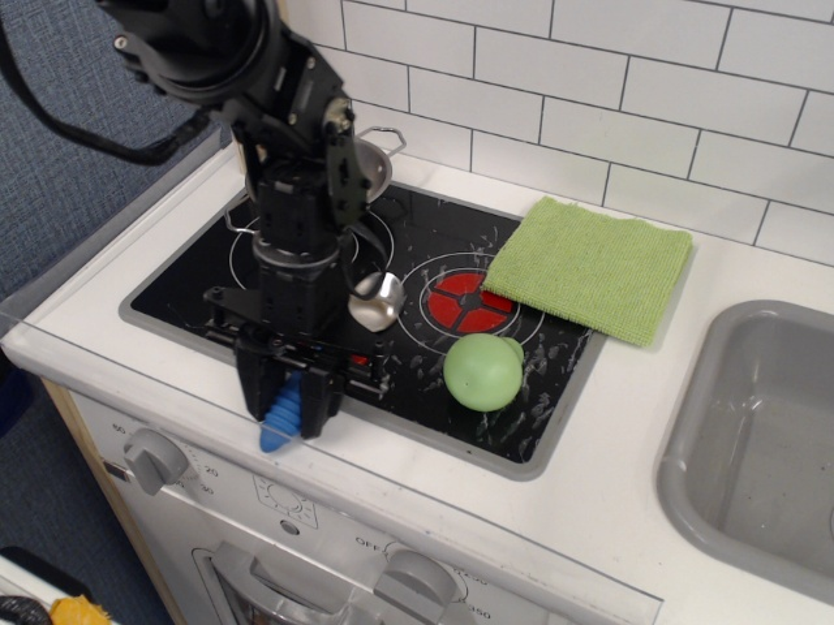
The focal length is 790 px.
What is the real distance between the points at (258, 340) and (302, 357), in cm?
2.5
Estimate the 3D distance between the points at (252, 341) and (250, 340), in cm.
0.1
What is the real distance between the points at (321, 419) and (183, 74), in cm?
20.4
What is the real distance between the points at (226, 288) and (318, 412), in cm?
8.1
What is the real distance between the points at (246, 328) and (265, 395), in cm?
4.0
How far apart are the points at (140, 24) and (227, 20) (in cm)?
2.5
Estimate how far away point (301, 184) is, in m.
0.344
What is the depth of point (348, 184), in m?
0.353
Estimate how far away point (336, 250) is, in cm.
36.8
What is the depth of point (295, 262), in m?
0.355
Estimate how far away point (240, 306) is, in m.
0.400
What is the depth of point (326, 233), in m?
0.365
